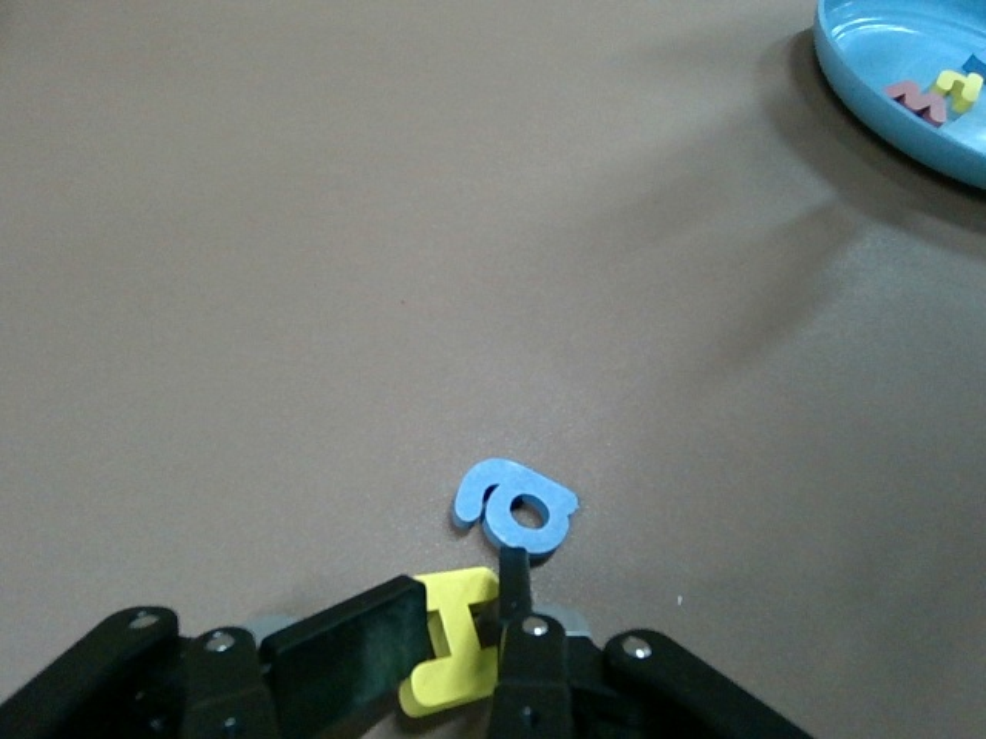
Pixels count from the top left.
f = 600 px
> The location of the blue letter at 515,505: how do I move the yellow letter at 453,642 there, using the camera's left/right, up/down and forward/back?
Right by 0.6 in / up by 1.0 in / forward by 1.3 in.
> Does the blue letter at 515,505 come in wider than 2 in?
No.
